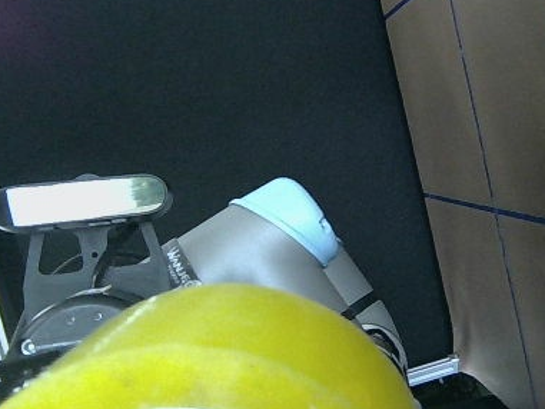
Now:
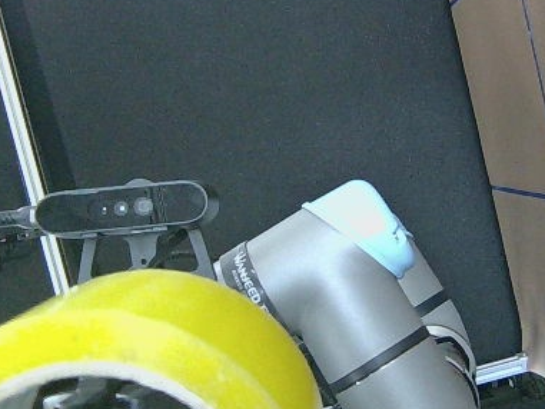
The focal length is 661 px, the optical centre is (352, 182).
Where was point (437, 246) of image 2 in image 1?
[371, 253]
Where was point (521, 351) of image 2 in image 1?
[452, 352]
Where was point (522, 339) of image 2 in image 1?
[453, 341]
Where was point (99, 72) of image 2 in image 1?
[27, 78]
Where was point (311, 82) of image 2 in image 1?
[247, 91]
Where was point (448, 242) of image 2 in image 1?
[382, 249]
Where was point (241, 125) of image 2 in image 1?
[176, 133]
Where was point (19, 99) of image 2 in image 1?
out of view
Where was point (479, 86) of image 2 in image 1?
[413, 98]
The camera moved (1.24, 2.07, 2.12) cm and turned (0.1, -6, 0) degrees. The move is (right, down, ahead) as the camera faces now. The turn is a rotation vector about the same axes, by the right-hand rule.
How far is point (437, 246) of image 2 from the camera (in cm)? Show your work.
Same point in image 1: (371, 253)
Lens distortion: small
With the camera's turn undone = (371, 253) rotated by (-0.1, 6, 0) degrees = (441, 255)
Disparity in y = 255 − 246 = 9 px, too small to triangulate
Estimated depth ≈ 145.9 cm
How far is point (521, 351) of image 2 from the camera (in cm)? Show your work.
Same point in image 1: (452, 352)
Lens distortion: small
With the camera's turn undone = (452, 352) rotated by (-0.1, 6, 0) degrees = (524, 357)
Disparity in y = 357 − 351 = 6 px, too small to triangulate
Estimated depth ≈ 147.7 cm
